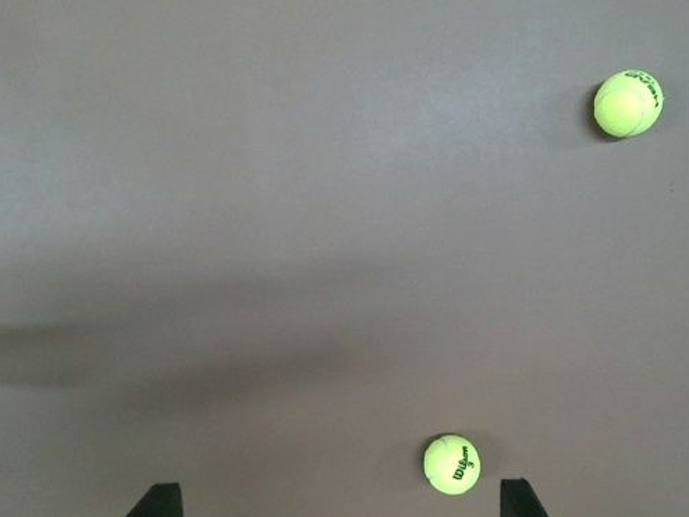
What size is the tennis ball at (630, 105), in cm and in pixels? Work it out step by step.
Real size: about 6.5 cm
Edge pixels: (606, 81), (650, 125)
Apparent size = sqrt((650 - 606)^2 + (125 - 81)^2) = 62 px
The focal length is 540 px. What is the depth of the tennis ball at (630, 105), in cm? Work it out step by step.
Depth = focal length * real size / apparent size = 540 * 6.5 / 62 = 56.6 cm
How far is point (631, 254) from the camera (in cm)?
63.5
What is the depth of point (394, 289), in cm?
64.7
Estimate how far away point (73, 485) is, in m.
0.707
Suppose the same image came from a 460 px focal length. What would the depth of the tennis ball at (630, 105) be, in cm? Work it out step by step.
Depth = focal length * real size / apparent size = 460 * 6.5 / 62 = 48.2 cm
